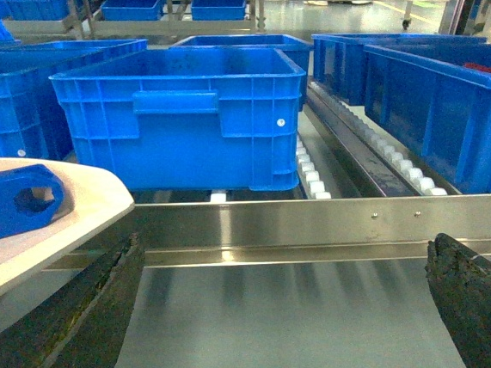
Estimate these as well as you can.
<question>how much distance between gripper fingers and the blue crate @ x=183, y=118
(A) 21 cm
(B) 36 cm</question>
<answer>B</answer>
